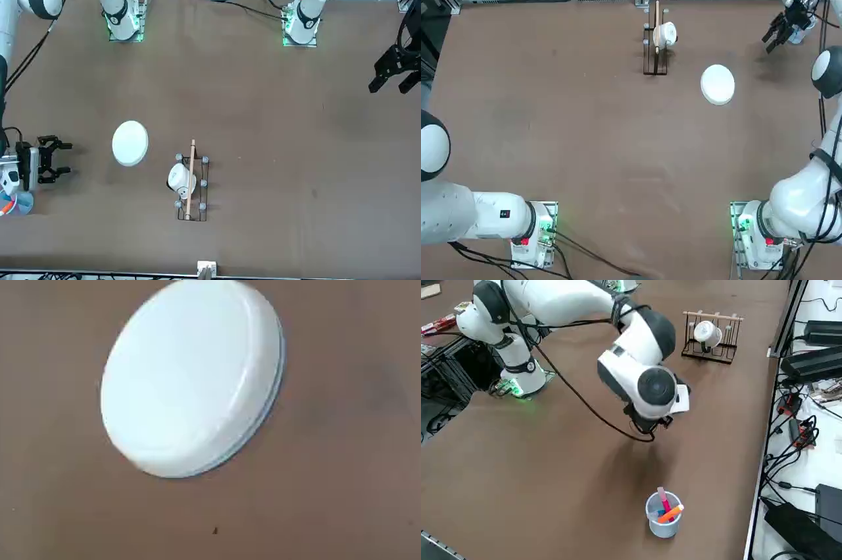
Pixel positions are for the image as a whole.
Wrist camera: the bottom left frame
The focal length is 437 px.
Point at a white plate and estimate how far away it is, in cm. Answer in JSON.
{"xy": [184, 375], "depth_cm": 34.0}
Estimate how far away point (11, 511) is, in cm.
44.3
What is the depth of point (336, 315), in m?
0.33
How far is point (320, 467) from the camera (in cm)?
30.0
